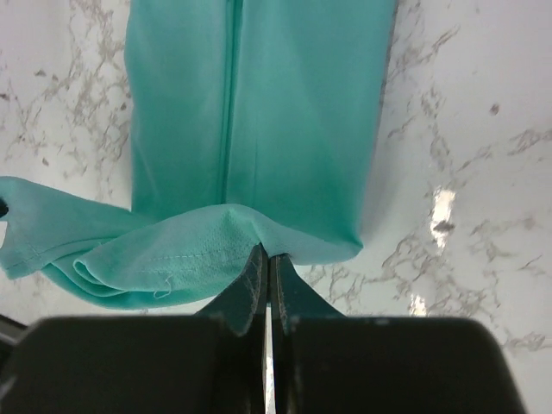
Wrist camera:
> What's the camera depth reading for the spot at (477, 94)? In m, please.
0.216 meters or so.
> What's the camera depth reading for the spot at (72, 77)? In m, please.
0.331 meters or so.
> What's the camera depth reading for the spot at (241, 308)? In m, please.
0.082 meters or so.
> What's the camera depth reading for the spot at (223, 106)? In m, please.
0.271 meters or so.
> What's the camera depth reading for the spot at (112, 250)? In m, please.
0.170 meters or so.
